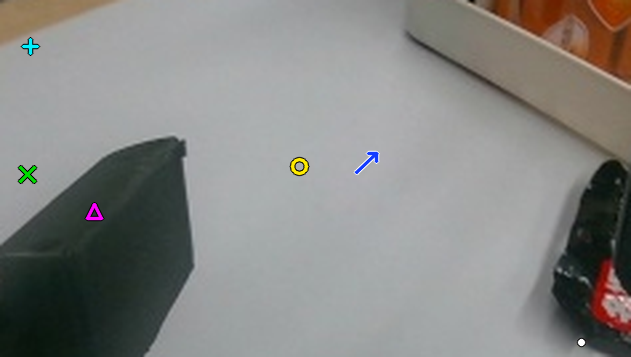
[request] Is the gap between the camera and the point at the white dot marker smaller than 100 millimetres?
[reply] Nope.
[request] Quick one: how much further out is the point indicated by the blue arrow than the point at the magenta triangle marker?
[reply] 250 millimetres.
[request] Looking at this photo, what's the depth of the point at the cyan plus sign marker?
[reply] 371 millimetres.
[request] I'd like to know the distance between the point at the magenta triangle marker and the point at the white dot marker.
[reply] 240 millimetres.
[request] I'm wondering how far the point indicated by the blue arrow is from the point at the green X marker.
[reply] 180 millimetres.
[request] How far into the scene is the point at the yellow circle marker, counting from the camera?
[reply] 315 millimetres.
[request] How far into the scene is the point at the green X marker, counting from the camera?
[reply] 298 millimetres.
